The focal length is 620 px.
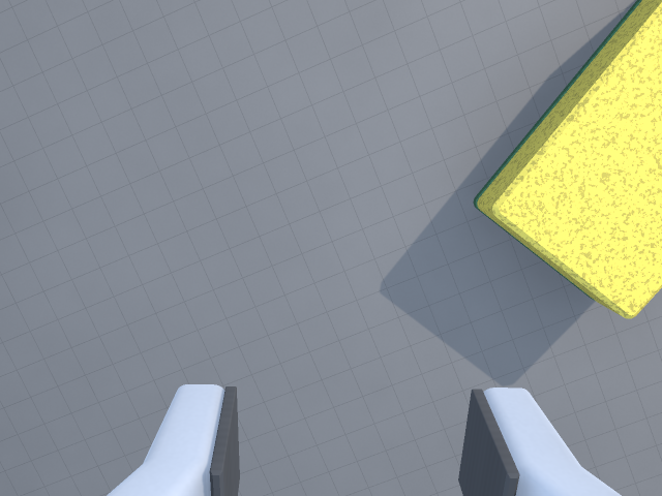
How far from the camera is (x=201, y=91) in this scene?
0.870 feet

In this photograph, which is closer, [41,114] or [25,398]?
[41,114]

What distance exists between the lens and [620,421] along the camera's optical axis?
11.51 inches

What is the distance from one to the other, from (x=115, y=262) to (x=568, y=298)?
0.205 metres

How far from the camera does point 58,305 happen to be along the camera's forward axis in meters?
0.280

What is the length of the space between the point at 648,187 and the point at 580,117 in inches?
1.48

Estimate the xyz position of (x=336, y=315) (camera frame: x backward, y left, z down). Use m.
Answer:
(-0.282, -0.002, 0.031)

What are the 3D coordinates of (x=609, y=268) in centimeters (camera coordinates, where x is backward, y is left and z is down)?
(-24.5, -10.8, 0.8)

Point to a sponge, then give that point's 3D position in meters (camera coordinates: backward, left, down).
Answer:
(631, 155), at (-0.238, -0.113, -0.035)

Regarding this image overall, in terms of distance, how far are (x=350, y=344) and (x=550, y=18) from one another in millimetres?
165

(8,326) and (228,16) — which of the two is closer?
(228,16)

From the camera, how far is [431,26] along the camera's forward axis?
262 millimetres

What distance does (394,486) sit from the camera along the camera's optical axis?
0.974 feet

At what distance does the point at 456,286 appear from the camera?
28.1 cm

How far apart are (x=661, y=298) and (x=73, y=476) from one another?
0.939 feet

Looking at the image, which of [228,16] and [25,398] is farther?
[25,398]

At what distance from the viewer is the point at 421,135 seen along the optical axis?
0.884 ft

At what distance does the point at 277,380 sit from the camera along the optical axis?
28.7 cm
